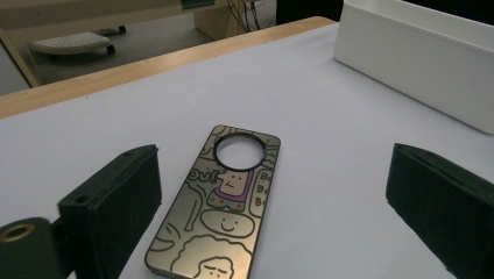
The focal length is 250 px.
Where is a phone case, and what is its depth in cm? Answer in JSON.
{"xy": [218, 209], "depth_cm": 21.1}
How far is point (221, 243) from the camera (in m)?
0.190
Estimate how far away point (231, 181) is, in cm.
23.1
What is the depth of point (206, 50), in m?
0.486
